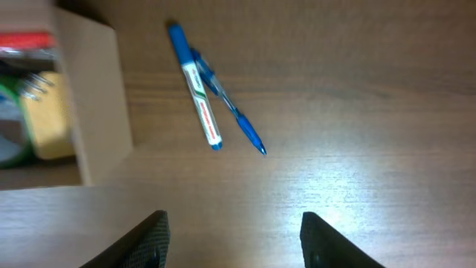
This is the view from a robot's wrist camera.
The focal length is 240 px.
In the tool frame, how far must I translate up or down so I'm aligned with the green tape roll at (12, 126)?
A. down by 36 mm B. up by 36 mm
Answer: A. down by 36 mm
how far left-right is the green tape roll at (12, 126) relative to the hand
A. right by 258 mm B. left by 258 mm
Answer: B. left by 258 mm
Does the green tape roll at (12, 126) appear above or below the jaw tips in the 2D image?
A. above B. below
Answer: A. above
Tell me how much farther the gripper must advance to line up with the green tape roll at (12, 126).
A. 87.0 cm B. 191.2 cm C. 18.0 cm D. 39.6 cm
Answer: C. 18.0 cm
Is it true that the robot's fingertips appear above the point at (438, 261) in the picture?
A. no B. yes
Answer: B. yes
